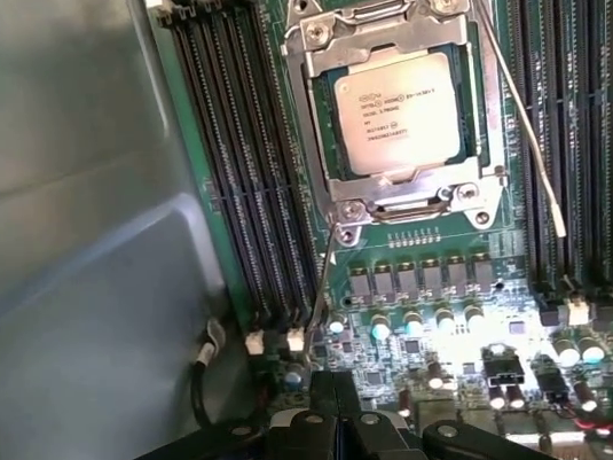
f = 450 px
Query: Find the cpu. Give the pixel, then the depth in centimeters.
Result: (397, 112), 17 cm
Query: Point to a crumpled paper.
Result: Not visible.
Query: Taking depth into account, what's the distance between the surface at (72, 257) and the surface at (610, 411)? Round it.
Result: 23 cm.
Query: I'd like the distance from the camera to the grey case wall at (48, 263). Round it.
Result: 12 cm.
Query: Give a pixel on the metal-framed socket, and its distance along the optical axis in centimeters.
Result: (313, 36), 17 cm
